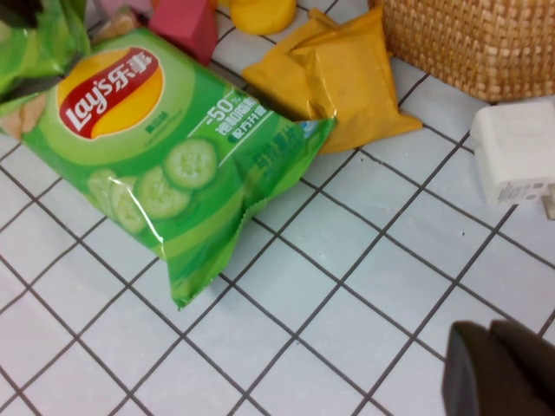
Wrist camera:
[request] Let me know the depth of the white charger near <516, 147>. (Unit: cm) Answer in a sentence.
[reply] Measured from the camera, the white charger near <516, 147> is 29.6 cm away.
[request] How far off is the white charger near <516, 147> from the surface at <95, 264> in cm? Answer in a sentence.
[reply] The vector from the surface at <95, 264> to the white charger near <516, 147> has a length of 25.5 cm.
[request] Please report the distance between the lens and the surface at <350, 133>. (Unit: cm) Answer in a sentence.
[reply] The camera is separated from the surface at <350, 133> by 31.9 cm.
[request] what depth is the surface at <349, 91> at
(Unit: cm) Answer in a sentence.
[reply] Relative to the camera, the surface at <349, 91> sits at a depth of 31.6 cm.
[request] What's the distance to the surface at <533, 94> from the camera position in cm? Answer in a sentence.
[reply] Seen from the camera, the surface at <533, 94> lies at a depth of 34.1 cm.
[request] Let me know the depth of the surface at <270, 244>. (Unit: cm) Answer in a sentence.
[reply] The image puts the surface at <270, 244> at a depth of 31.5 cm.
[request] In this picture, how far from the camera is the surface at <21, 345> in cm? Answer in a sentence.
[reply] The range from the camera to the surface at <21, 345> is 30.5 cm.
